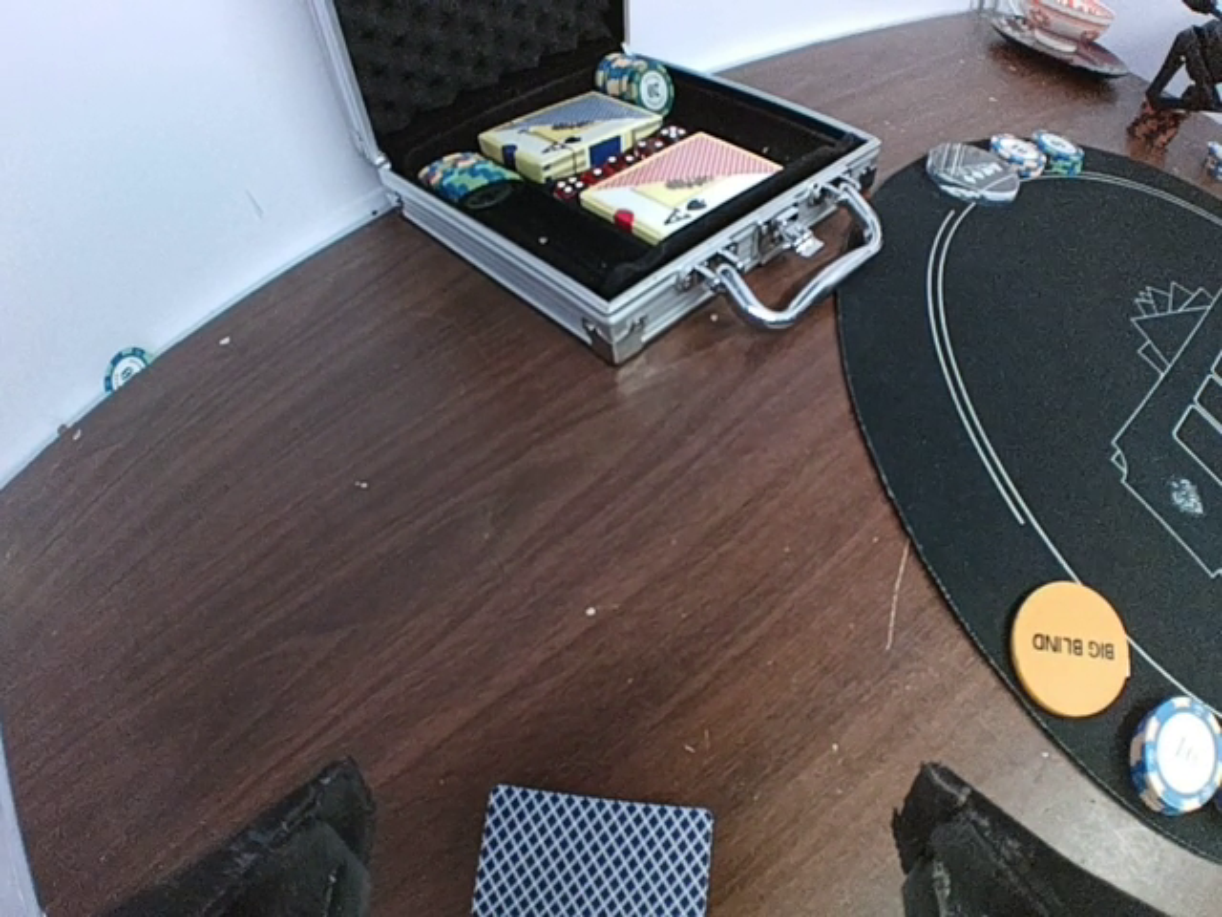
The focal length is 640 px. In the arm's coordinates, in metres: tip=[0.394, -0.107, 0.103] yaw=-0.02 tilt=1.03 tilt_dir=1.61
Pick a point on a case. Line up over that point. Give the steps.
Case: pixel (430, 71)
Where the gripper would land: (662, 835)
Gap right in the picture ~ -0.123 m
Gap up in the picture ~ 0.370 m
Picture right, in the arm's axes = (cos(yaw), sin(yaw)) = (cos(-0.02), sin(-0.02)) = (1.000, -0.020)
Picture up, in the arm's axes = (-sin(yaw), cos(yaw)) = (0.020, 1.000)
Move = gap right * picture right + gap up * picture up = -0.123 * (1.000, -0.020) + 0.370 * (0.020, 1.000) = (-0.116, 0.372) m
New position = tip + move = (0.394, -0.107) + (-0.116, 0.372) = (0.278, 0.265) m
Distance to move = sqrt((-0.116)**2 + 0.372**2) = 0.390 m
Lined up already (within 0.02 m)? 0.390 >= 0.02, so no
